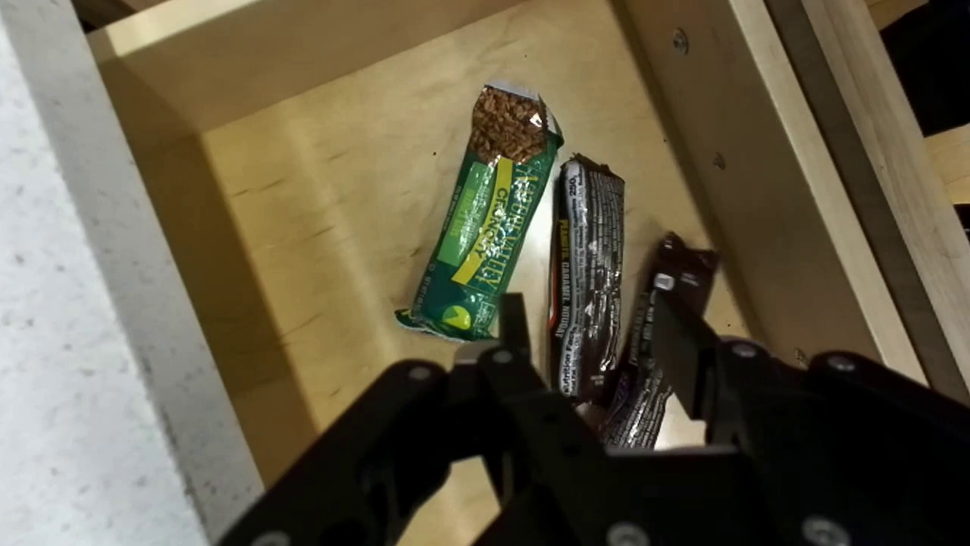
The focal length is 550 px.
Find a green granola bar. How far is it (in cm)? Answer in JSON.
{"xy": [486, 227], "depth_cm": 27.2}
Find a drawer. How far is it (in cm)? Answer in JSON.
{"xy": [304, 251], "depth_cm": 29.8}
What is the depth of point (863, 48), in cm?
18.9
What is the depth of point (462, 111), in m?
0.298
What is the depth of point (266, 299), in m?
0.297
